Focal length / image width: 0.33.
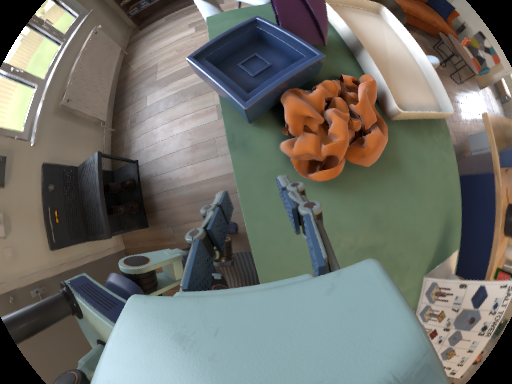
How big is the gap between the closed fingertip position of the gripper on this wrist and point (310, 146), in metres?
0.124

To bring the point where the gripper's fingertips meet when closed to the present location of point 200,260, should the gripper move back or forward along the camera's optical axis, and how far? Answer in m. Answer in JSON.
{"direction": "back", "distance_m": 0.073}

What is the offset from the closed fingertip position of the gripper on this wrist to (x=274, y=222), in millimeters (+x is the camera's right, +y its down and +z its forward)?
(34, 43, 119)

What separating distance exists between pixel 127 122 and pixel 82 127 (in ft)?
1.602

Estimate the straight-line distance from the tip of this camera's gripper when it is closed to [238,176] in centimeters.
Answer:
13.2

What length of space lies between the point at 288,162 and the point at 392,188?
222mm

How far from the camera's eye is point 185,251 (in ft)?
1.844

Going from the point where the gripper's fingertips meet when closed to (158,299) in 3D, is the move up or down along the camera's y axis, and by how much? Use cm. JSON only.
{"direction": "down", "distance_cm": 2.8}

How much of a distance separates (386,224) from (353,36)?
1.381 ft

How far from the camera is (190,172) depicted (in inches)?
47.19

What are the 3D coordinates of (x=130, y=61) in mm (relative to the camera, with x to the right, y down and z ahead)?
(-1588, -1651, 1296)

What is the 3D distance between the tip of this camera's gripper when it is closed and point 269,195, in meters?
0.122

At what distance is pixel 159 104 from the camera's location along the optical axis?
4.042 feet

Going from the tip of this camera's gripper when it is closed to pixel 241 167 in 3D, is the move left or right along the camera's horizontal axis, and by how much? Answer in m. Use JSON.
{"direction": "left", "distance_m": 0.023}

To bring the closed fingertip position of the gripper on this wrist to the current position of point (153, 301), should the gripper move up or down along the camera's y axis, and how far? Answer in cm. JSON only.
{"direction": "down", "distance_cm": 2.9}

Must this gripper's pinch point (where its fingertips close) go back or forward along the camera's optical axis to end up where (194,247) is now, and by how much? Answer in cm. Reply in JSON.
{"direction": "back", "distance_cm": 6.8}

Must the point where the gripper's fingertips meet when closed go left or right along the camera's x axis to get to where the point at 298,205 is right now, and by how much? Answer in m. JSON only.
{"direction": "right", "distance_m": 0.033}

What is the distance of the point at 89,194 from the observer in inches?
31.45

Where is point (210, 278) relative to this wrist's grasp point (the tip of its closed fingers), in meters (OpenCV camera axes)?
(-0.028, 0.047, -0.070)

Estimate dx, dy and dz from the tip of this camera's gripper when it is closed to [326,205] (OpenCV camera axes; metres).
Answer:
(0.125, 0.014, 0.110)
